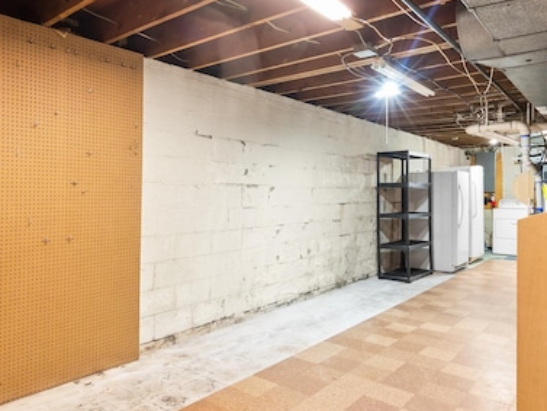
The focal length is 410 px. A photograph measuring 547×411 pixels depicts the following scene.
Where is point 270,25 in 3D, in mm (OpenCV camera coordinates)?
(-31, -1363, 3063)

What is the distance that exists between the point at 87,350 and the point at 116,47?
7.29 feet

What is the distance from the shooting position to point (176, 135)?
3.50 m

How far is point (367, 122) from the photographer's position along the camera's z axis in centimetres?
650

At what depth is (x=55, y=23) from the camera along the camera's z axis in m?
2.64

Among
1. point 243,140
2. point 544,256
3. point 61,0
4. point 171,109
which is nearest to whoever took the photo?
point 544,256

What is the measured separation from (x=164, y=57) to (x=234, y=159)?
1.19 meters

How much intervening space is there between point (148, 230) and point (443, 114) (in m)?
4.66

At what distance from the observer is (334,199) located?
574cm

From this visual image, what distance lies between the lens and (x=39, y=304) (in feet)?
8.56

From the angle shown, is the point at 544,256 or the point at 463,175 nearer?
the point at 544,256

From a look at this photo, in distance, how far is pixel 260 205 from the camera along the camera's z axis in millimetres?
4479

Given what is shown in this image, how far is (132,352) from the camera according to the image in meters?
3.17

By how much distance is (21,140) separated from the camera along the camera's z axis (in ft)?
8.12

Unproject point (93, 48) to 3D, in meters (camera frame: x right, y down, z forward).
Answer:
(-1.30, -1.13, 2.82)

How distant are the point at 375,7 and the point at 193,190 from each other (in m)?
2.07

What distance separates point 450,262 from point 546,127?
96.9 inches

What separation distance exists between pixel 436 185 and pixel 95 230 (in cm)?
583

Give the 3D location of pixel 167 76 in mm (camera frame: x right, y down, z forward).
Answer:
(-911, -1104, 3410)

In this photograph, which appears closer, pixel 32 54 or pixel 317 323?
pixel 32 54

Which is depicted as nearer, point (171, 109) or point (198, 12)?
point (198, 12)

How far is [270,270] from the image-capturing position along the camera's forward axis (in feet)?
15.3

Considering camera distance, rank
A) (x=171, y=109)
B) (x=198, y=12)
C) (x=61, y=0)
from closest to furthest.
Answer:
(x=61, y=0)
(x=198, y=12)
(x=171, y=109)
